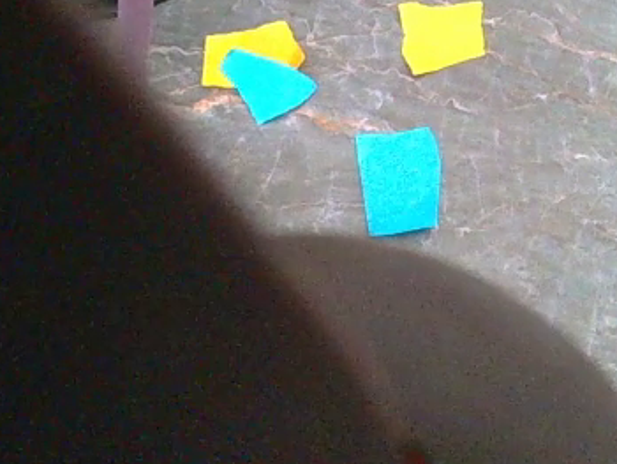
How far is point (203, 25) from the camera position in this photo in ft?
1.196

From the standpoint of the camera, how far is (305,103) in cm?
34.1

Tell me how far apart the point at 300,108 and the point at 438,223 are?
89 mm

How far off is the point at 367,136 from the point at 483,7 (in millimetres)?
112

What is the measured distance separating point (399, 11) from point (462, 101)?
6.8cm

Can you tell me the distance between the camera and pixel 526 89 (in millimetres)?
346

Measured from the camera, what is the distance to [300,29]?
0.364 m

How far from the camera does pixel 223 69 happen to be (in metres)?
0.349

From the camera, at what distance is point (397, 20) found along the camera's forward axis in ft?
1.206

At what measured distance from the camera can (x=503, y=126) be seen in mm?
335

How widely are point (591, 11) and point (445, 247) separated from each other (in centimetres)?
17.5

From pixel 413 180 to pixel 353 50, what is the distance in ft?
0.280

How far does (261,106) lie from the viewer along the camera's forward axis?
1.110 ft

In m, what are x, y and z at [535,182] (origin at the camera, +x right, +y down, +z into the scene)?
(0.106, -0.023, 0.321)

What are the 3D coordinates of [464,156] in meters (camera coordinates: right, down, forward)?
(0.075, -0.036, 0.328)

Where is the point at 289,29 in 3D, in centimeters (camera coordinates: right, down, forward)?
(-1.0, -10.8, 36.2)

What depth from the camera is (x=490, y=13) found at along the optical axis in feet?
1.215
